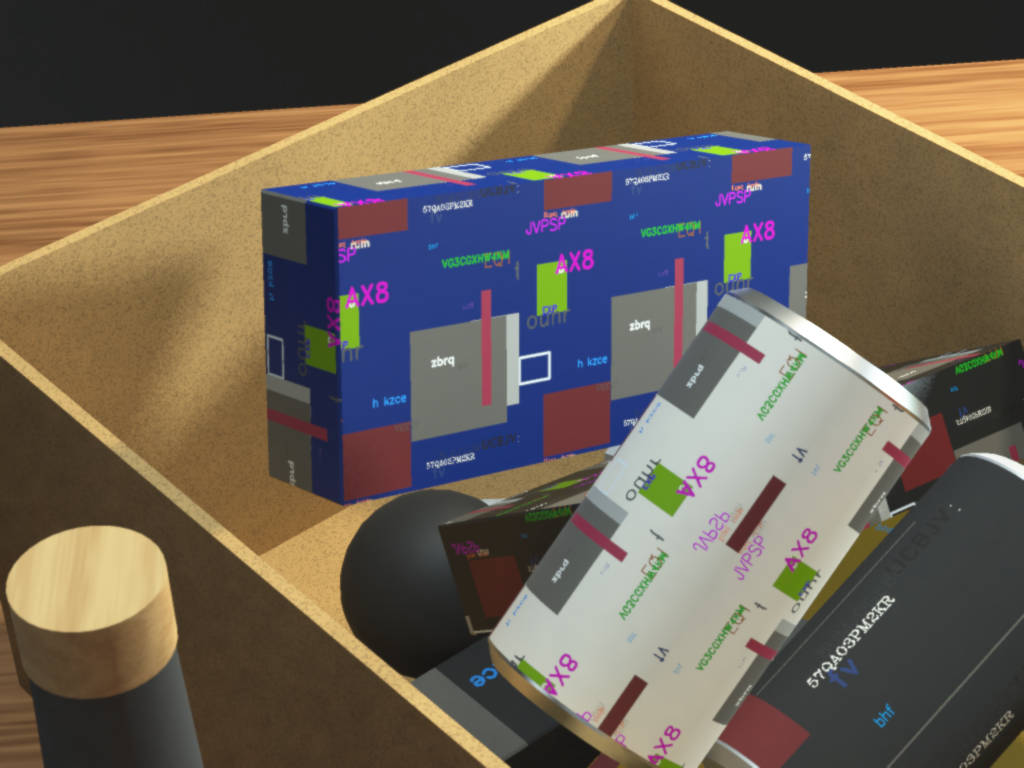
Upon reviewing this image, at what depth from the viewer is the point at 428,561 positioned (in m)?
0.808

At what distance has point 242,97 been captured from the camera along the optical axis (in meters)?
2.890

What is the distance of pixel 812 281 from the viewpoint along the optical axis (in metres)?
0.895

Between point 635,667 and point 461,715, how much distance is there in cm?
17.8

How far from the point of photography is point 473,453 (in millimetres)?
703

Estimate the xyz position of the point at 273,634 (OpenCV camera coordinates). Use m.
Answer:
(-0.065, 0.069, 0.659)

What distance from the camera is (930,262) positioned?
839mm

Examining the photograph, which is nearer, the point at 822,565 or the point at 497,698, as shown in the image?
the point at 822,565

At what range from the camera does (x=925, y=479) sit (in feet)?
2.460

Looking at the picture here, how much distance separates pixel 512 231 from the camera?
0.697 meters

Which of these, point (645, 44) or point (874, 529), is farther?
point (645, 44)

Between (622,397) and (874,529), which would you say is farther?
(874,529)

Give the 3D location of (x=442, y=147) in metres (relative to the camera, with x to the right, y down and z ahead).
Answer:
(-0.025, -0.086, 0.877)

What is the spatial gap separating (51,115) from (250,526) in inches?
81.09

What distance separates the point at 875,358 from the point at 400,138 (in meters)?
0.192

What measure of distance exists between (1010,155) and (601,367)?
1.489ft

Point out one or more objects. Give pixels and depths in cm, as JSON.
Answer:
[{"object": "can", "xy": [707, 535], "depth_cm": 61.7}]

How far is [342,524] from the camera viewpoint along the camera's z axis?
923 millimetres
